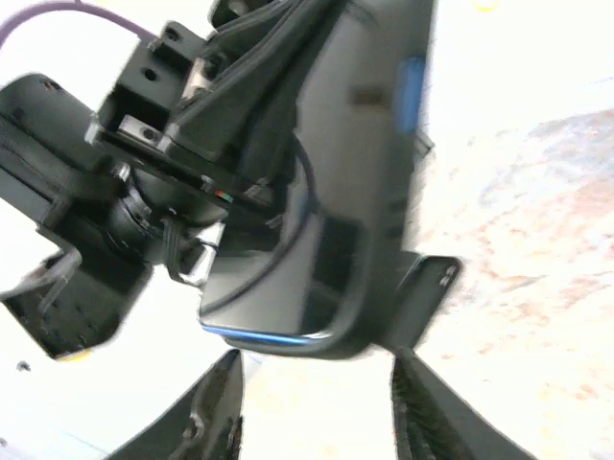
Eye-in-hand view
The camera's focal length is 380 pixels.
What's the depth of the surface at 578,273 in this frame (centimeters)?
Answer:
about 36.7 centimeters
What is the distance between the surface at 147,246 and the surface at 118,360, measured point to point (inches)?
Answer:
about 23.0 inches
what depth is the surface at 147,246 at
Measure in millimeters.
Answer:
about 212 millimeters
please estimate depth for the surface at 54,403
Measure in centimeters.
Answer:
about 65.1 centimeters
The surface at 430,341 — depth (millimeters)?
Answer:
about 449 millimeters
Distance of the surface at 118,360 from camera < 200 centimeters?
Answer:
yep
